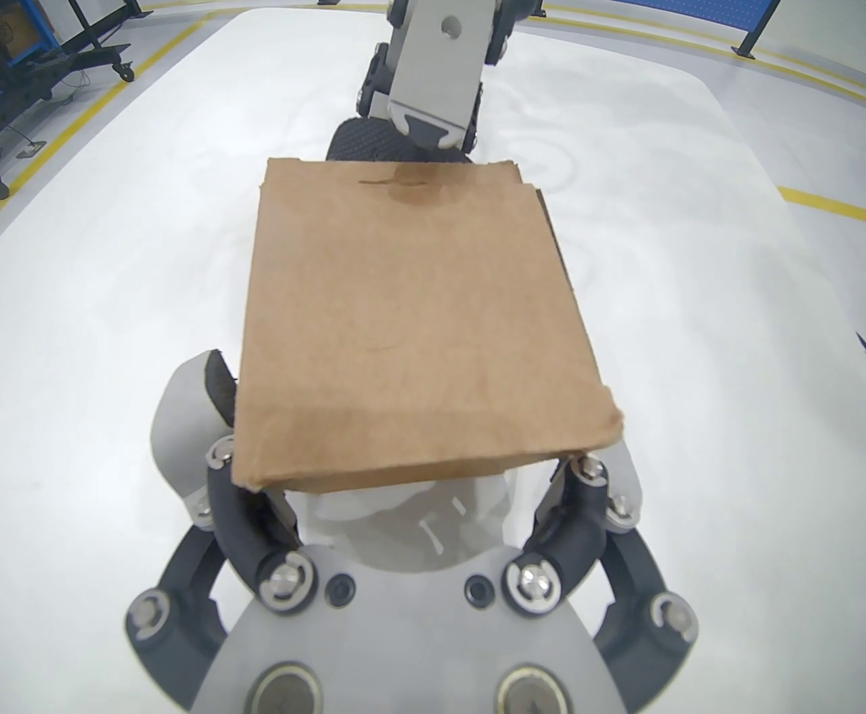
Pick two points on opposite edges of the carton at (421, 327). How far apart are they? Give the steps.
Actual span ≈ 8.5 cm
Edges: (245, 325), (585, 329)
Span in the image = √((585 - 245)² + (329 - 325)²) = 340 px
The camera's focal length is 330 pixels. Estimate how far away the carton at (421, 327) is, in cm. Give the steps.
Distance = focal length × actual span / span in the image = 330 × 8.5 / 340 = 8.2 cm
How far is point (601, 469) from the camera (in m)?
0.084
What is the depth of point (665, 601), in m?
0.062
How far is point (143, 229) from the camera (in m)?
0.198
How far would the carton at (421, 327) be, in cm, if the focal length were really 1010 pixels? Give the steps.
Distance = focal length × actual span / span in the image = 1010 × 8.5 / 340 = 25.2 cm
